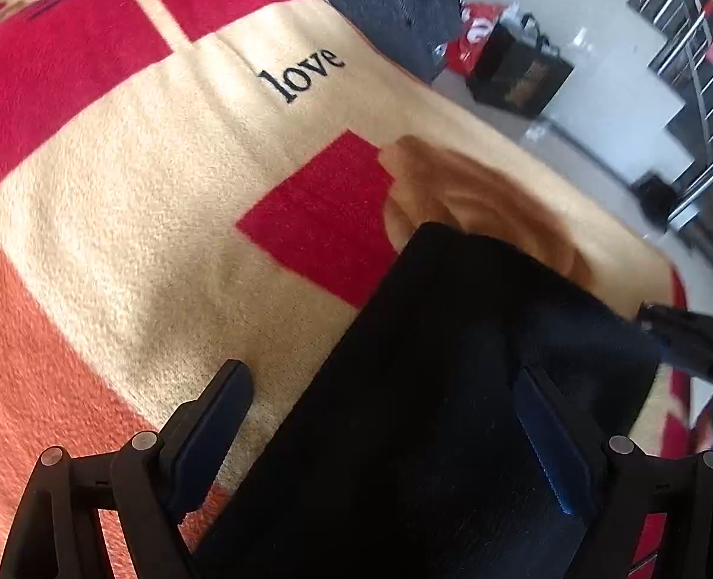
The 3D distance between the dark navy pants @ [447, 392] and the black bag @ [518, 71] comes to 57.5 inches.
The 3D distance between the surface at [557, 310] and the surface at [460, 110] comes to 6.6 inches.
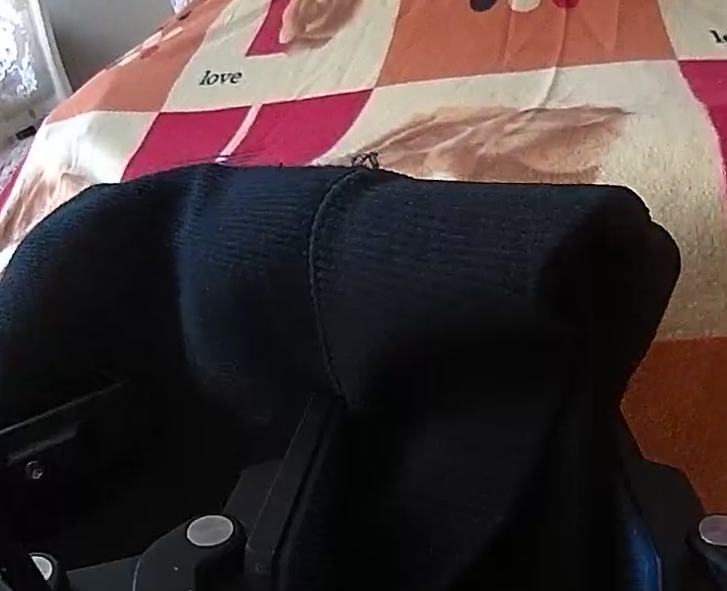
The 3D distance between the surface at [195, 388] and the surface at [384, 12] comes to 21.4 inches.
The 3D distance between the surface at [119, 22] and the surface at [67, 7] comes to 7.5 inches.
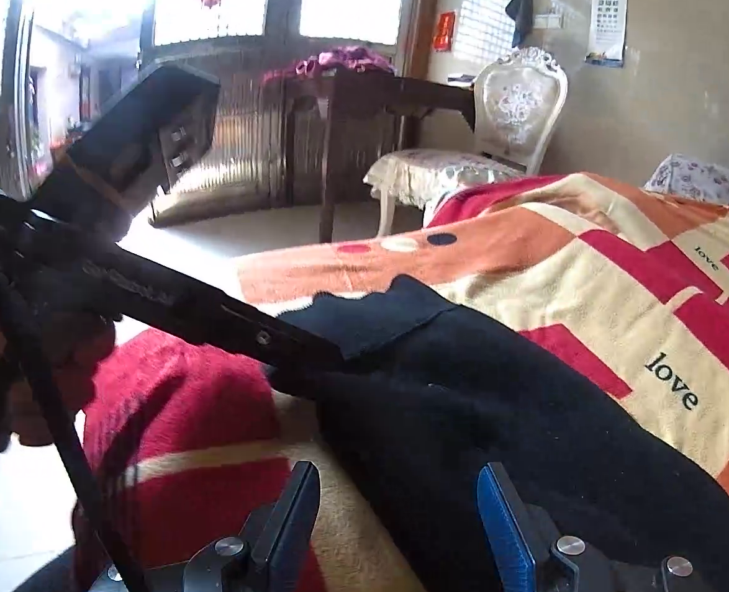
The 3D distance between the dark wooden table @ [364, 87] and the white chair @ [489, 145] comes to 22.9 inches.
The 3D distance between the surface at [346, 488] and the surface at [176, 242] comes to 78.2 inches.
